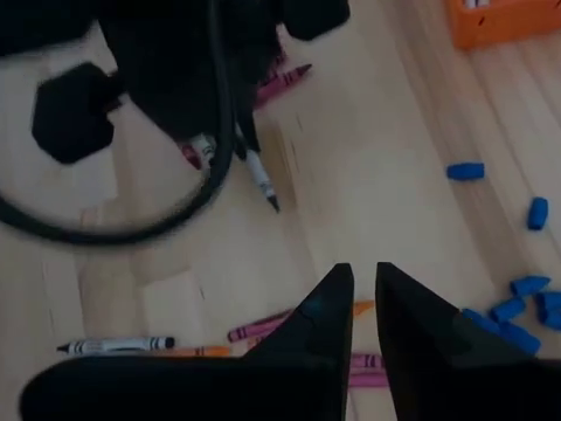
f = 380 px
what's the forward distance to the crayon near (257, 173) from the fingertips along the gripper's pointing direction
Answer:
About 175 mm.
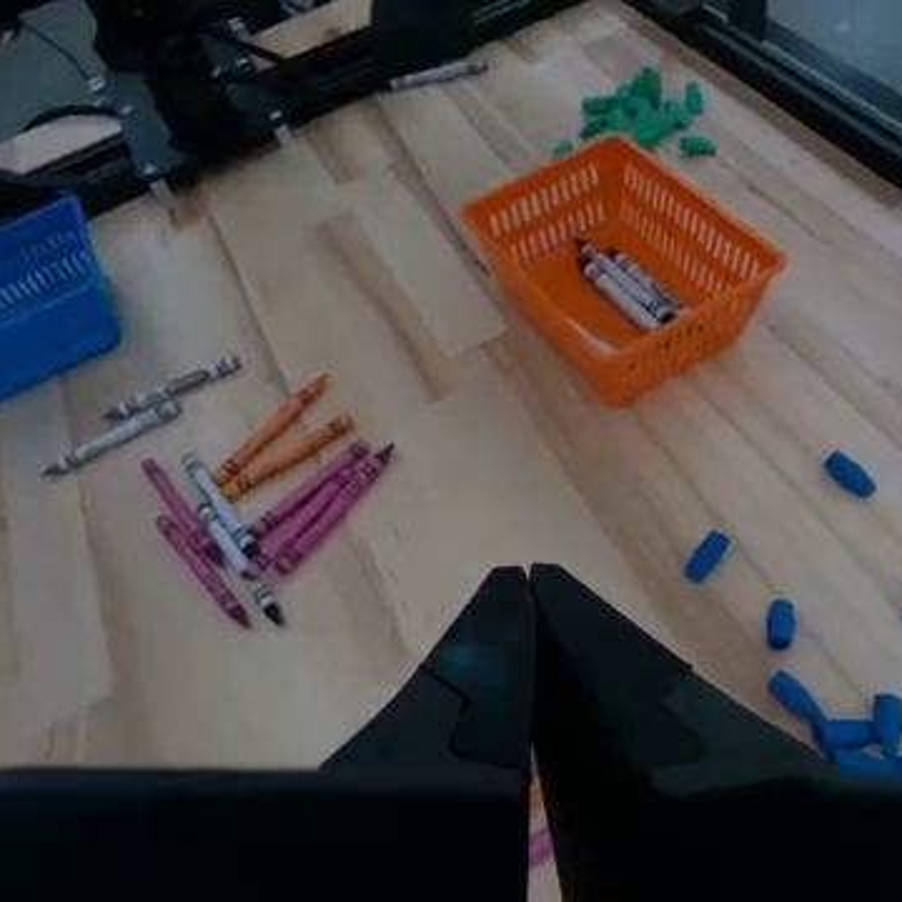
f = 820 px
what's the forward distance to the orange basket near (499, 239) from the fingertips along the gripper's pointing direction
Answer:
About 414 mm.
